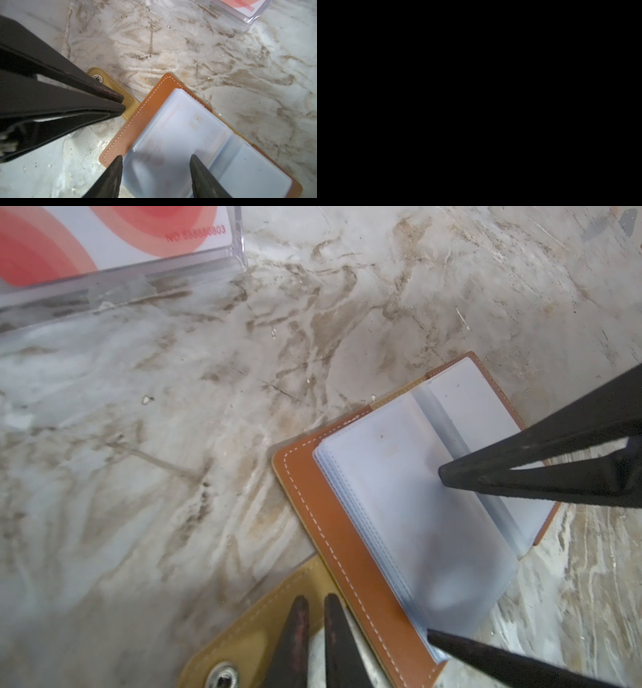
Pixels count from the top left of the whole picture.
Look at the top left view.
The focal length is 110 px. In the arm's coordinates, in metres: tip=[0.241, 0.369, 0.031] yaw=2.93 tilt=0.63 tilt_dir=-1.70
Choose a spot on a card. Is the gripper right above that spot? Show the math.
Card: at (195, 120)
Where the gripper would land: (155, 159)
Error right in the picture ~ 0.037 m
Error up in the picture ~ 0.032 m
Picture right, in the arm's axes = (cos(yaw), sin(yaw)) = (cos(2.93), sin(2.93)) = (-0.978, 0.210)
Picture up, in the arm's axes = (-sin(yaw), cos(yaw)) = (-0.210, -0.978)
Move = error right * picture right + error up * picture up = 0.037 * (-0.978, 0.210) + 0.032 * (-0.210, -0.978) = (-0.043, -0.024) m
New position = tip + move = (0.241, 0.369) + (-0.043, -0.024) = (0.198, 0.345) m
Distance to move = sqrt((-0.043)**2 + (-0.024)**2) = 0.049 m
Lined up (within 0.02 m)? 0.049 >= 0.02, so no
